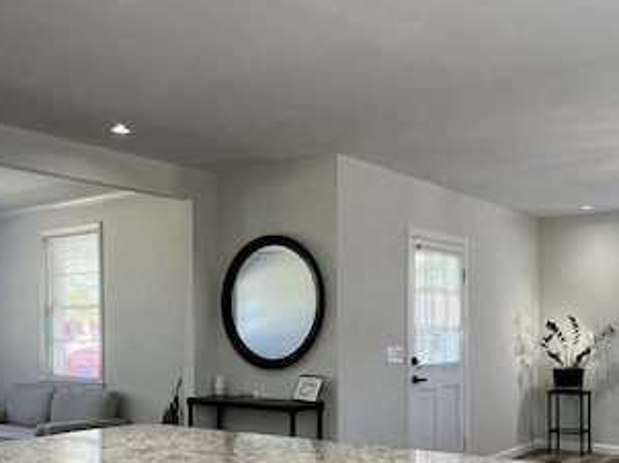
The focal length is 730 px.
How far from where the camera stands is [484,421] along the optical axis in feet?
21.5

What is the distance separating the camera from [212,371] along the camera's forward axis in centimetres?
544

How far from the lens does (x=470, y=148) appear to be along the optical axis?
15.9 ft

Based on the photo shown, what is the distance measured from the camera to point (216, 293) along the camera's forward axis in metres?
5.52

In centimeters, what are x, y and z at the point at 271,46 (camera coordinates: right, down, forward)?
(-15, -76, 320)

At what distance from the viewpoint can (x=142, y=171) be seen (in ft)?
17.3

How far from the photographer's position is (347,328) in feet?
16.4

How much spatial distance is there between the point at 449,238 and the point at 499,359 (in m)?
1.53

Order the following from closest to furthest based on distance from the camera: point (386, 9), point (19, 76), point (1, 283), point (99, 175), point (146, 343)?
1. point (386, 9)
2. point (19, 76)
3. point (99, 175)
4. point (146, 343)
5. point (1, 283)

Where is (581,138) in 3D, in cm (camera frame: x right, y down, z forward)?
(169, -57, 455)

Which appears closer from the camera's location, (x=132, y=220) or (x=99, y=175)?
(x=99, y=175)

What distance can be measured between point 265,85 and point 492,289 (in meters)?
3.97

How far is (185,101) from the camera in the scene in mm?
3973

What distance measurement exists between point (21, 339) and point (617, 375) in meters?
6.10

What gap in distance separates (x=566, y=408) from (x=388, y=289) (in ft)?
11.0

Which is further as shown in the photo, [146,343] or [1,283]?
[1,283]

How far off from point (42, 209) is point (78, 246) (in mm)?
616

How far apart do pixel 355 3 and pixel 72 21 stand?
3.56 ft

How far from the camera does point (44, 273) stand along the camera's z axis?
24.3 feet

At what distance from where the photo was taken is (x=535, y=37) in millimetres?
3017

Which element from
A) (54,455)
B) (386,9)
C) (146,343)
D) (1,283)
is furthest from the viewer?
(1,283)

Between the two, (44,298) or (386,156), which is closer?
(386,156)

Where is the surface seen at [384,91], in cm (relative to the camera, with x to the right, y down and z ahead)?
(38, -68, 373)
